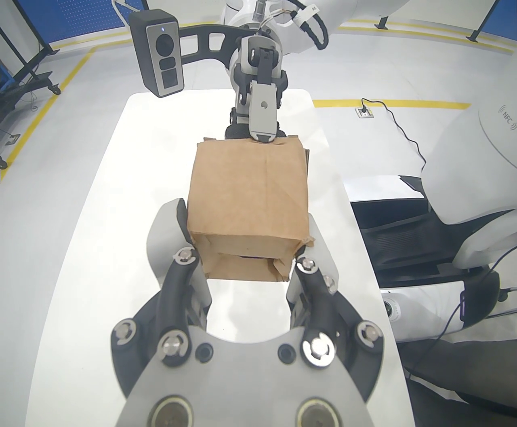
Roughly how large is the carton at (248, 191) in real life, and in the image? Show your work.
True size ≈ 9.9 cm
Edges: (246, 139), (252, 280)
Size in the image = √((252 - 246)² + (280 - 139)²) = 141 px
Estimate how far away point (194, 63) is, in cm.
195.8
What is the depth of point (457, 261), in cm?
53.4
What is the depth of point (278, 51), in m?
0.171
